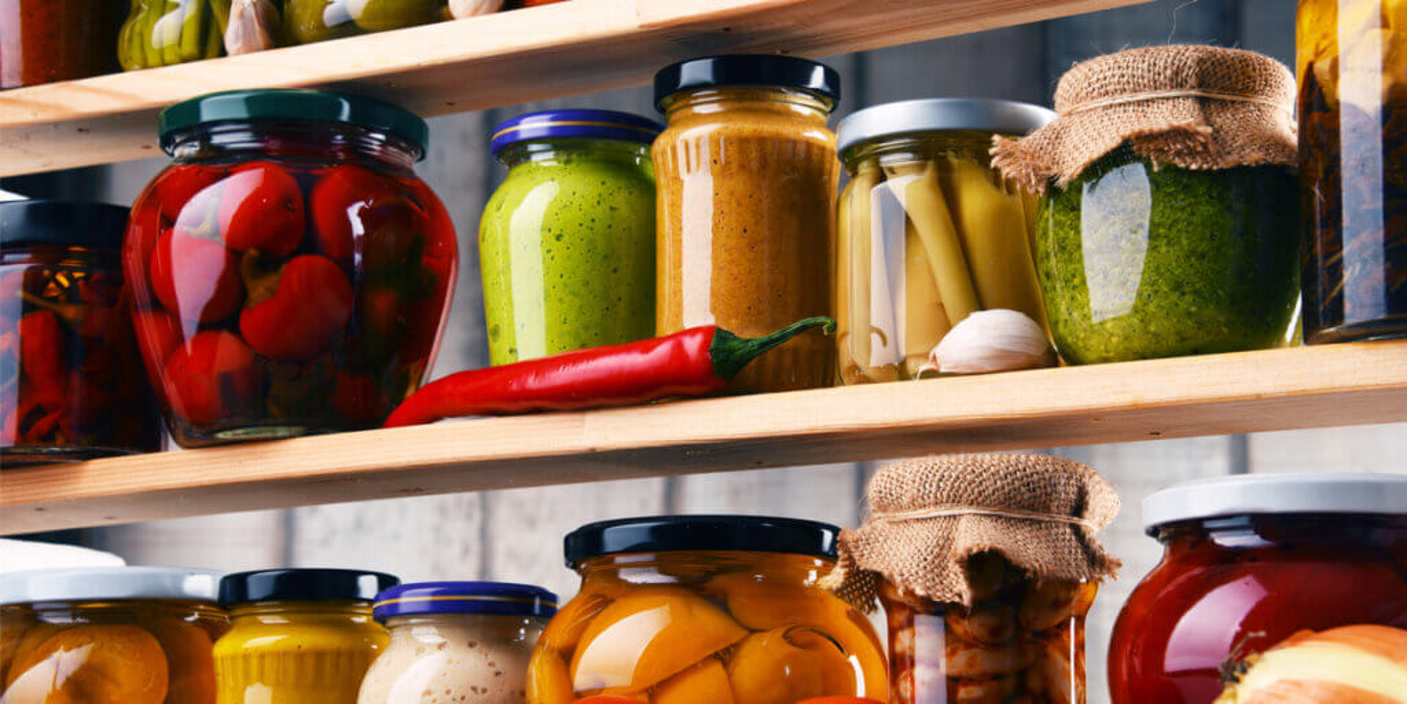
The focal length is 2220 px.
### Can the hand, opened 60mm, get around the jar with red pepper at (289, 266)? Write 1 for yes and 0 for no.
0

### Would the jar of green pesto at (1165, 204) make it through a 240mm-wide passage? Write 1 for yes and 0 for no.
1

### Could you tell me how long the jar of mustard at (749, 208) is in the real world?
121mm

